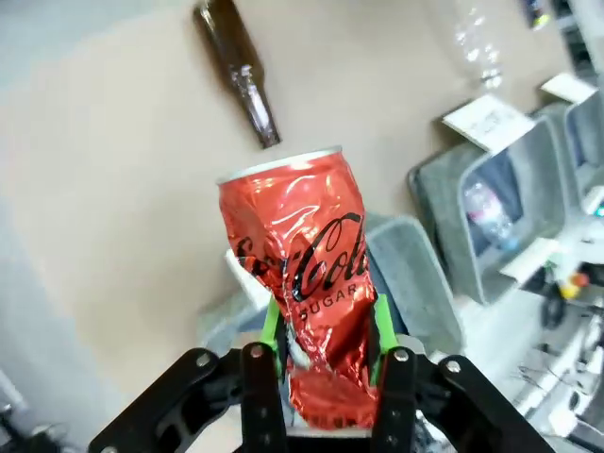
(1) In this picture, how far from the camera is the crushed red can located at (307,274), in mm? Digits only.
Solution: 120
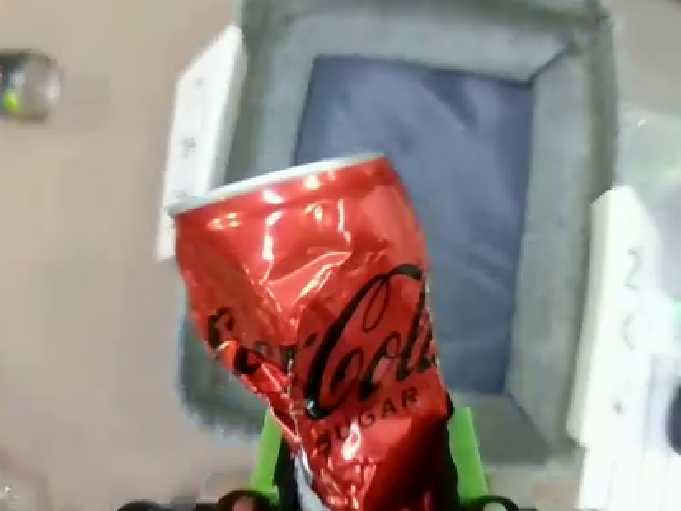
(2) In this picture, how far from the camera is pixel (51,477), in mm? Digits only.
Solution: 383
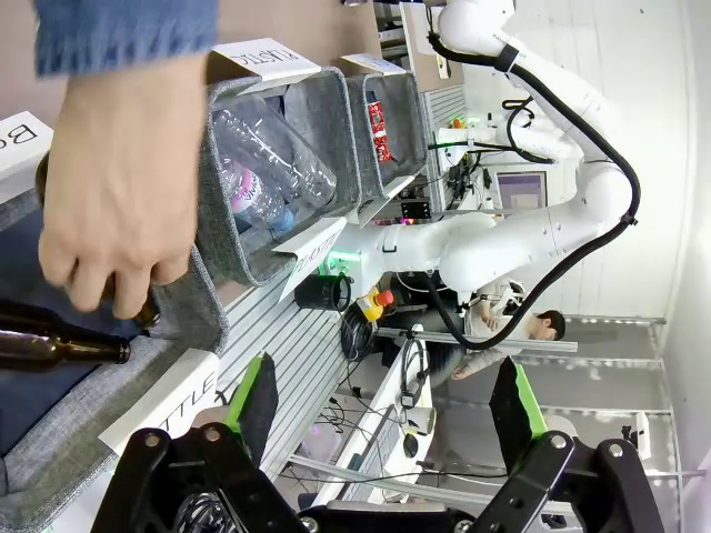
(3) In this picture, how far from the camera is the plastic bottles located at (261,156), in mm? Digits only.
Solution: 540
